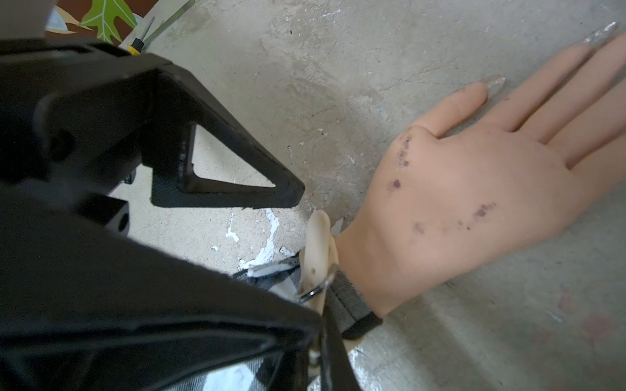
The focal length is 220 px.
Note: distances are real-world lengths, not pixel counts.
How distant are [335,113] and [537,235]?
152mm

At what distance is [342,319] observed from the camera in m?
0.102

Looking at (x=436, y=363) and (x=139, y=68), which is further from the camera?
(x=436, y=363)

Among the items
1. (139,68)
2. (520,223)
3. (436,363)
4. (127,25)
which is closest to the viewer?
(139,68)

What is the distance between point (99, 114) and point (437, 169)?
0.139 metres

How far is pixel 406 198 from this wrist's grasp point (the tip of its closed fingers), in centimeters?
7.3

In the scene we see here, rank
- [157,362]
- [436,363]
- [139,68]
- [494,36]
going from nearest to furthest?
[157,362]
[139,68]
[436,363]
[494,36]

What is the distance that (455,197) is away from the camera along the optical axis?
4.24 inches

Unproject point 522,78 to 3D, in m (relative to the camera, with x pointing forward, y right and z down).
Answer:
(0.149, 0.144, -0.074)

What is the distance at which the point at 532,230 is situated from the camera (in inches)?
3.94

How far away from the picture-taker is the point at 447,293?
0.429 ft

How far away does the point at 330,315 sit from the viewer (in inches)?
3.37

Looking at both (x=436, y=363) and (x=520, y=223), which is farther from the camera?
(x=436, y=363)

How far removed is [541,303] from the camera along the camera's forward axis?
0.379 feet

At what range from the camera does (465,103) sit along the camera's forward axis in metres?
0.135

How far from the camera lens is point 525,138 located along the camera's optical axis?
0.365 feet

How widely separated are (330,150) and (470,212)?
0.111 meters

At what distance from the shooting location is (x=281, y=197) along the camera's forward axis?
0.121 metres

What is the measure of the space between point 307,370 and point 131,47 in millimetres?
494

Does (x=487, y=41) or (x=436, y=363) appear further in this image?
(x=487, y=41)

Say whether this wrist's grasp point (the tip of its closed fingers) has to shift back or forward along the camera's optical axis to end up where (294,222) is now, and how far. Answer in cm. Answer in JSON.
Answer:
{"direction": "forward", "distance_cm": 8.4}

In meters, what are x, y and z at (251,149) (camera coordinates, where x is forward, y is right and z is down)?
(0.105, -0.029, -0.020)

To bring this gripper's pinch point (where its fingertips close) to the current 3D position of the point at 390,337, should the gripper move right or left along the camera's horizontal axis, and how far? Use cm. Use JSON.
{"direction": "right", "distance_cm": 4.8}

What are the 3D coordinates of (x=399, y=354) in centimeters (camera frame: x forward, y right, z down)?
(13.1, 5.3, 8.9)

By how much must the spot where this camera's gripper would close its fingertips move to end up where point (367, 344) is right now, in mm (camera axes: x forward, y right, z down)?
(43, 35, 37)

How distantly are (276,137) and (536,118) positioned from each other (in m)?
0.181

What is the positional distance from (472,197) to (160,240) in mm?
269
